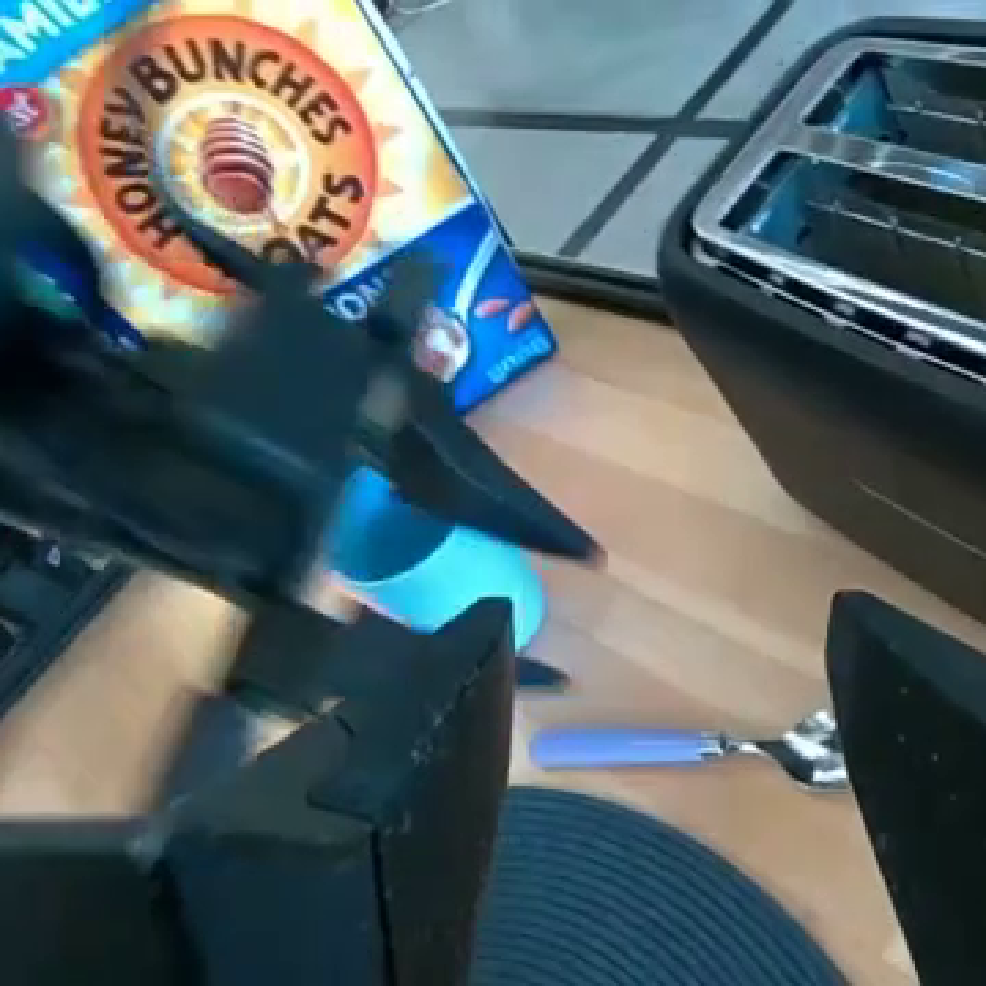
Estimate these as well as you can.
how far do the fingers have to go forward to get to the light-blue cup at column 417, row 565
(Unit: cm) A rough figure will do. approximately 24 centimeters
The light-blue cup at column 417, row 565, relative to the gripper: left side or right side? left
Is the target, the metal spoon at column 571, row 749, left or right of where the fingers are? left
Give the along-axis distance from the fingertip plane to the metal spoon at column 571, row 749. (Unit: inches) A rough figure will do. approximately 9 inches
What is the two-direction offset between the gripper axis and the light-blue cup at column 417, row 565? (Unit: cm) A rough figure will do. 8 centimeters to the left; 10 centimeters down
